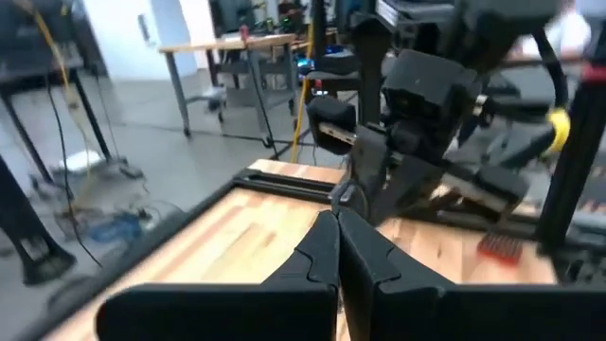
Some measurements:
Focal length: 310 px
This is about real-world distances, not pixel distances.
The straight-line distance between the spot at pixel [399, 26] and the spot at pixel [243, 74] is 3.39 m.
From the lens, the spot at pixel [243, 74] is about 3.46 m away.
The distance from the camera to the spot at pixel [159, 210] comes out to 2.19 m.
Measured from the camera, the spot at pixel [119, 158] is 2.81 m away.
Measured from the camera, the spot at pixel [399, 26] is 0.30 m away.
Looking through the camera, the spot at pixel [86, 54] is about 2.33 m away.
